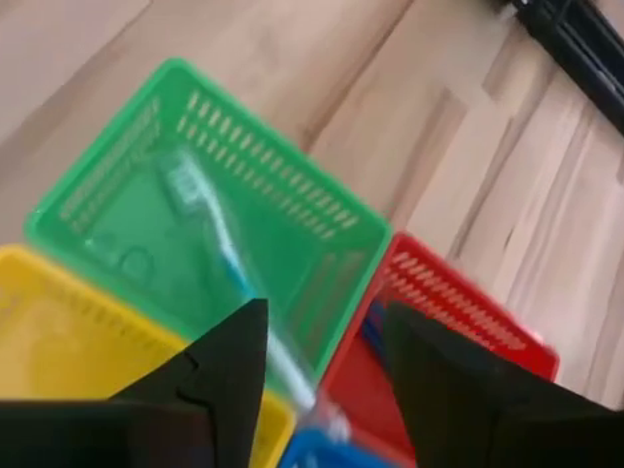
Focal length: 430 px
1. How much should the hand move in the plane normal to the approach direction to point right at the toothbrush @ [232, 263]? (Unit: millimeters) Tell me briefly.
Go 45 millimetres to the left and 38 millimetres down.
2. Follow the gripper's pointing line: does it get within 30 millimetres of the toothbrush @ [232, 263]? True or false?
False.
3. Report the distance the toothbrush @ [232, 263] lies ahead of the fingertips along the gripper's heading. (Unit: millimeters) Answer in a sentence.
The along-axis distance from the fingertips to the toothbrush @ [232, 263] works out to 122 millimetres.
